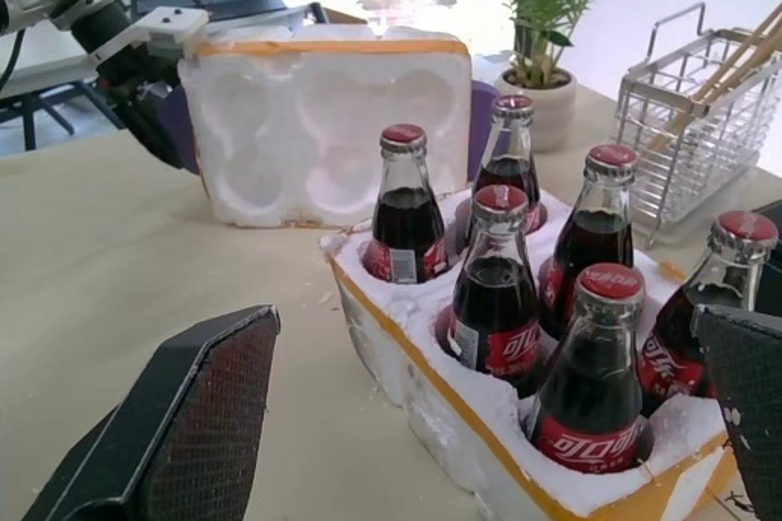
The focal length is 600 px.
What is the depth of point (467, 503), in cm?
36.5
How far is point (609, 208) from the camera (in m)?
0.334
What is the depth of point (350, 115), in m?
0.531
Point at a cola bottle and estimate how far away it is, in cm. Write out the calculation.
Location: (405, 250)
Edges: (405, 124), (405, 282)
Apparent span = 282 - 124 = 158 px
Physical span ≈ 9.8 cm
Depth = focal length * physical span / apparent span = 600 * 9.8 / 158 = 37.2 cm
